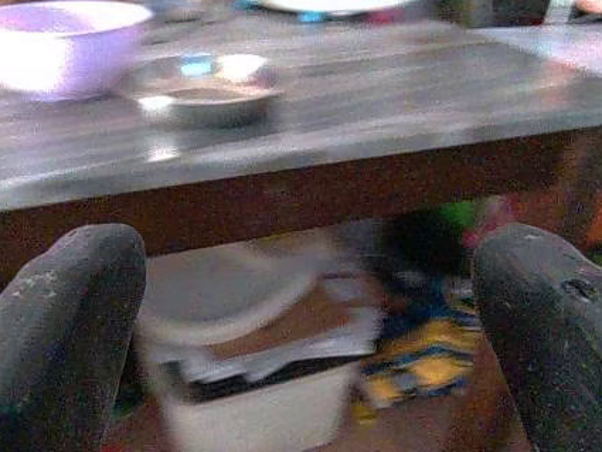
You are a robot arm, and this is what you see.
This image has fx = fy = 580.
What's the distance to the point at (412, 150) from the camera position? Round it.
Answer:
The depth of the point at (412, 150) is 18 in.
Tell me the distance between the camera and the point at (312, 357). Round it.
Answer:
The distance between the lens and the point at (312, 357) is 35 in.
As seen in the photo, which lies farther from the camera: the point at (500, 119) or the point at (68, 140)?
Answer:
Between the point at (500, 119) and the point at (68, 140), the one lying at greater depth is the point at (500, 119).
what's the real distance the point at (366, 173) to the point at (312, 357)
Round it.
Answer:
The actual distance between the point at (366, 173) and the point at (312, 357) is close to 20 in.
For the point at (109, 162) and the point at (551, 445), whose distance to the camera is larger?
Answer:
Checking the point at (109, 162) against the point at (551, 445), the farther from the camera turns out to be the point at (109, 162).
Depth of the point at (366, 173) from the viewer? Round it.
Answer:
The distance between the lens and the point at (366, 173) is 18 in.
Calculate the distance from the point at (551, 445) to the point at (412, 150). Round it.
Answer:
The vector from the point at (551, 445) to the point at (412, 150) has a length of 16 in.
